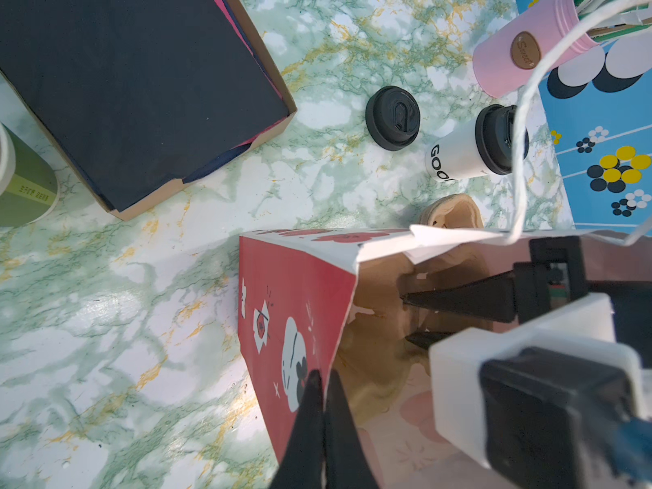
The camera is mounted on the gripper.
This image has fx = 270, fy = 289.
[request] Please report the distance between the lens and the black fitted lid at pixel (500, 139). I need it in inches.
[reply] 13.8
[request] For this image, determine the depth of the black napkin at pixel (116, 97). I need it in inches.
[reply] 9.2
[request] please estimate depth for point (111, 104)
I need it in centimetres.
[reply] 23.2
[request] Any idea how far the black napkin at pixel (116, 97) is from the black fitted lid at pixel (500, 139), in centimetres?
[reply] 42.6
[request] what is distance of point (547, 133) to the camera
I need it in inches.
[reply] 24.6
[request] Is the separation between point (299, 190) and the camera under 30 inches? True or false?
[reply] True.
